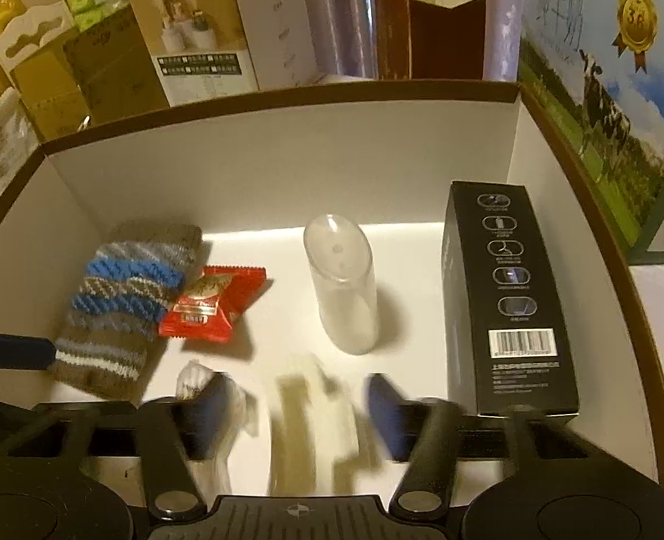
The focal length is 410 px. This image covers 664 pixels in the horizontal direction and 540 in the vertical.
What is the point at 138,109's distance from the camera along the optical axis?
1.009m

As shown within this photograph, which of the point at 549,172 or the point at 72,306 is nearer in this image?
the point at 549,172

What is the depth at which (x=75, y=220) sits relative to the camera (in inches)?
11.55

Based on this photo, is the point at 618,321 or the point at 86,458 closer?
the point at 86,458

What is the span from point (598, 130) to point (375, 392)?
0.940 feet

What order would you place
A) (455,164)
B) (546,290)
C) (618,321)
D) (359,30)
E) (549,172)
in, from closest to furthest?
(618,321) → (546,290) → (549,172) → (455,164) → (359,30)

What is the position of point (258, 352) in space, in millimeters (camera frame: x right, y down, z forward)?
(-46, 51, 254)

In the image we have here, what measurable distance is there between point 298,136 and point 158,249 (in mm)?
129

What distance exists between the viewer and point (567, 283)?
0.168 m

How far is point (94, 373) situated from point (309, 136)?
0.205 m

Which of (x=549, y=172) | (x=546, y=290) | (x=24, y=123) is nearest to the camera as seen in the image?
(x=546, y=290)

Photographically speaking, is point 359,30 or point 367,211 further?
point 359,30

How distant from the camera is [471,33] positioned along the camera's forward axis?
270 millimetres

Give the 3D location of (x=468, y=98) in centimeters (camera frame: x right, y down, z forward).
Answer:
(8.1, -10.0, 21.9)

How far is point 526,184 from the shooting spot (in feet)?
0.723

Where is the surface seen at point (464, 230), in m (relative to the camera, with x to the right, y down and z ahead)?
(0.064, -0.019, 0.193)

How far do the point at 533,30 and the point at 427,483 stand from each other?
1.422 ft

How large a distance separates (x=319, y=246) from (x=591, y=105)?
0.256 meters

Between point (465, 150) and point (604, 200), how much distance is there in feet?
0.451

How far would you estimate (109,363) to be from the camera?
0.231 m

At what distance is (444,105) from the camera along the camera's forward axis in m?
0.224

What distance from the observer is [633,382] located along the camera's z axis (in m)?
0.112

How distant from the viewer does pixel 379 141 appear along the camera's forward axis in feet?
0.812
